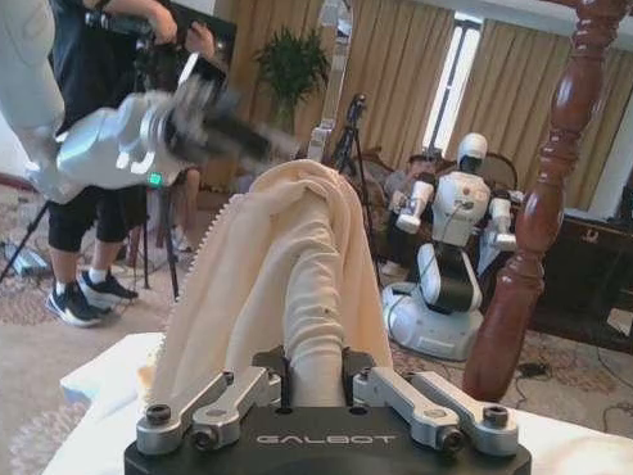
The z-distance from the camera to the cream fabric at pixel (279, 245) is 0.7 ft.
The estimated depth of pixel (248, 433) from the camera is 0.4 ft.
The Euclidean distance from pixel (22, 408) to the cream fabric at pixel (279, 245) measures 5.2 ft.
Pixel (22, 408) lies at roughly 4.7 ft from the camera.
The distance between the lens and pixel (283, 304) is 0.7 ft.
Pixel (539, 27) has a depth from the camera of 15.2 ft.
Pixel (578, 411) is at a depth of 7.7 ft.
